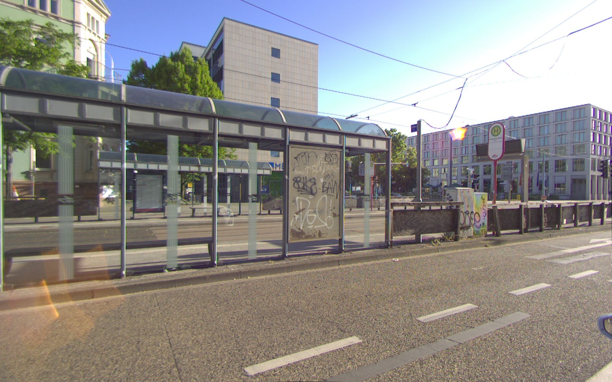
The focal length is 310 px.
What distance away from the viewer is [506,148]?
11497 millimetres

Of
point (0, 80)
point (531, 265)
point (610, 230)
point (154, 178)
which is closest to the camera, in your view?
point (0, 80)

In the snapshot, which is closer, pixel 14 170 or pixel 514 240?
pixel 514 240

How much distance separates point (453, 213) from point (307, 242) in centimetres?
430

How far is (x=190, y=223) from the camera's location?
531 inches

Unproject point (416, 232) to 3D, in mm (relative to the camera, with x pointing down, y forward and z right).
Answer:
(1012, 8340, 2876)

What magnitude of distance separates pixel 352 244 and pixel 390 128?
2782 inches

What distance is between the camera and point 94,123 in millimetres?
5768

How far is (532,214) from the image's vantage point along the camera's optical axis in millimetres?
11413

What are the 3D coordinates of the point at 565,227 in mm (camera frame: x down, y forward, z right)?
(1211, 11574, 9489)

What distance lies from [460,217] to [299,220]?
541 centimetres

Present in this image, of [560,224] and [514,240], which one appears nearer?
[514,240]

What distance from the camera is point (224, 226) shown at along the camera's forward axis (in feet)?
39.9

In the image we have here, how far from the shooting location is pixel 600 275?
5552 mm

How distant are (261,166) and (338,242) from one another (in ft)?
36.3

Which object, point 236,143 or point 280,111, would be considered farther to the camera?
point 236,143

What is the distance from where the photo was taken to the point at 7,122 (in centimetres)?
523

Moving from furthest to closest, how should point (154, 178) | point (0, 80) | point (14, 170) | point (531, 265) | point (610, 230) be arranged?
1. point (14, 170)
2. point (154, 178)
3. point (610, 230)
4. point (531, 265)
5. point (0, 80)

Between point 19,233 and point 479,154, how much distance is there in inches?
644

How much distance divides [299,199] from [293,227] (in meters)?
0.55

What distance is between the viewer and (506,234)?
9657mm

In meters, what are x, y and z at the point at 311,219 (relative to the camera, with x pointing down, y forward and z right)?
(0.53, 6.50, 0.08)

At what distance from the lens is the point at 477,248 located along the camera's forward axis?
310 inches
